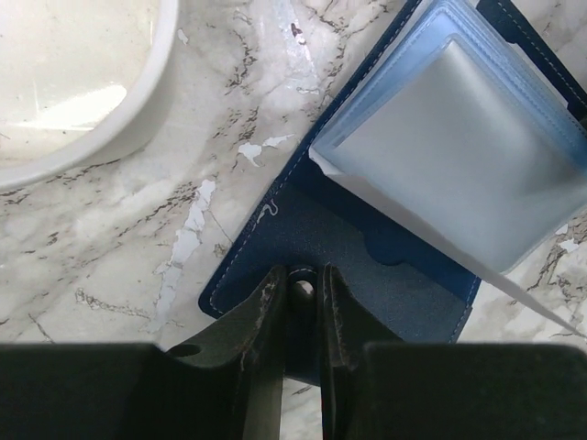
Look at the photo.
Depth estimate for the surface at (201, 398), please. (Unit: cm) In camera coordinates, the surface at (201, 398) has a depth of 4.9 cm.
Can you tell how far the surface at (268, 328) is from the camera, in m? Along the camera's viewing axis, the surface at (268, 328) is 0.089 m out.
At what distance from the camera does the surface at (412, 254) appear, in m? The surface at (412, 254) is at a depth of 0.169 m.
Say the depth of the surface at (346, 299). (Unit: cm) The distance from the camera to the surface at (346, 299) is 10.6 cm.
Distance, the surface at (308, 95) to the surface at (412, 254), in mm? The distance of the surface at (308, 95) from the surface at (412, 254) is about 79 mm.
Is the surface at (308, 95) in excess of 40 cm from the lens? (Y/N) N.
